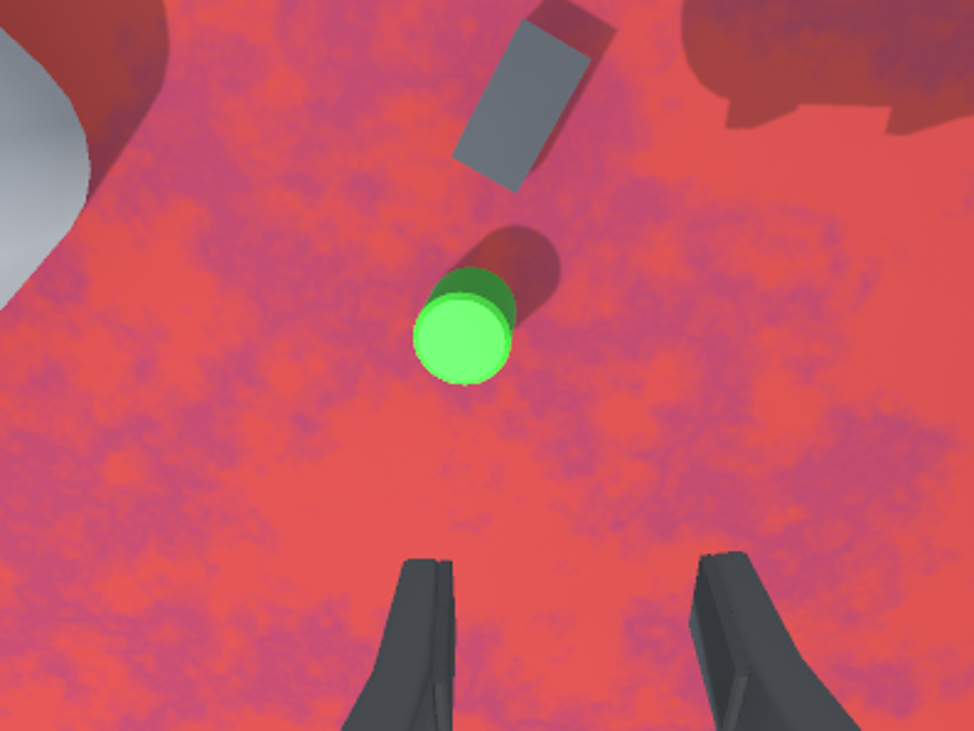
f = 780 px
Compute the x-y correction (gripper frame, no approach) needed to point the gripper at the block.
left: 0.3 cm and up: 3.2 cm
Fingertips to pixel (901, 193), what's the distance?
roughly 15.1 cm
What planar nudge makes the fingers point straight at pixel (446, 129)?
left: 2.2 cm and up: 2.3 cm
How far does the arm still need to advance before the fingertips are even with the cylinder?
roughly 9.4 cm
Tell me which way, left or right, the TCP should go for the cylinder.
left
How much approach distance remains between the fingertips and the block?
roughly 11.6 cm
